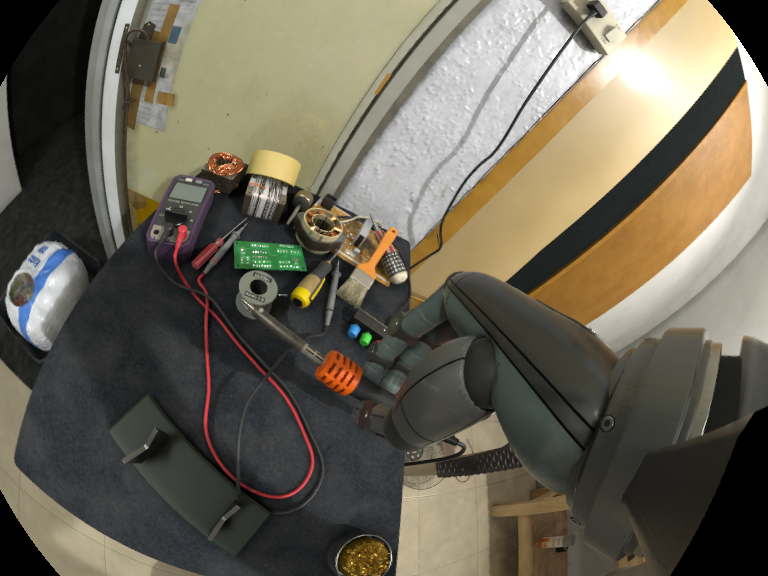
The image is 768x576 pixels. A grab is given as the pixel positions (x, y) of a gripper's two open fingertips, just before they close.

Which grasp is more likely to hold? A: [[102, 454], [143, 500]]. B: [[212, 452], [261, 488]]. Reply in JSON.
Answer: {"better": "B", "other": "misses"}

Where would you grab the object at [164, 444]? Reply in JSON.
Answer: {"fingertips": [[218, 454], [254, 487]]}

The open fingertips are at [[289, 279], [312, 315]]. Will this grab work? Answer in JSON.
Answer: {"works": true}

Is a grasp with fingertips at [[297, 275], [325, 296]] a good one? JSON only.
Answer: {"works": true}

